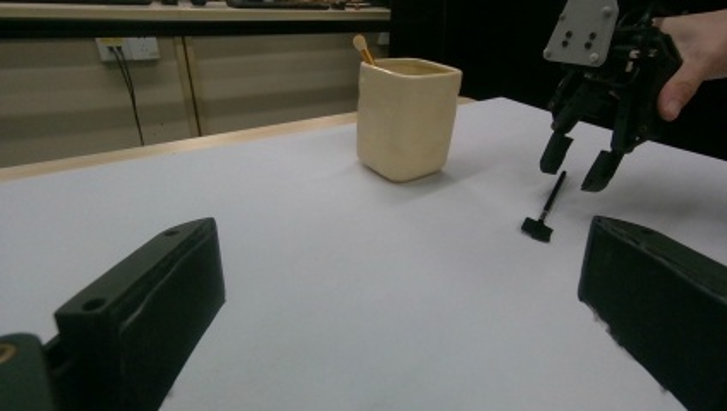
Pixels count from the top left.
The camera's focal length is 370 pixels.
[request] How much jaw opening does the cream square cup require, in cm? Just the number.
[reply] 9.6
